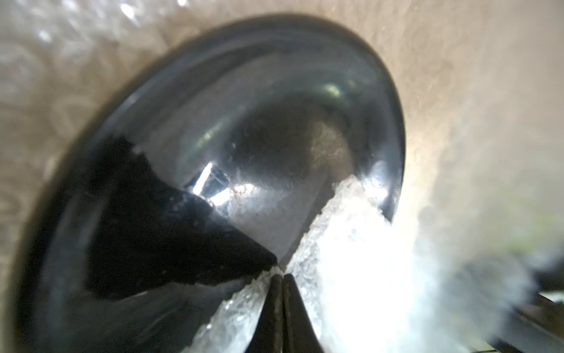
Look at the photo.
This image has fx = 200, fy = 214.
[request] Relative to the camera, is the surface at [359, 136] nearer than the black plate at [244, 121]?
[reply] No
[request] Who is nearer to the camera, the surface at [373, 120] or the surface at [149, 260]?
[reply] The surface at [149, 260]
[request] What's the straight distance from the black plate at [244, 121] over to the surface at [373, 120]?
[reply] About 7.1 cm
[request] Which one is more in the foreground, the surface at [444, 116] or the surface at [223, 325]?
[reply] The surface at [223, 325]
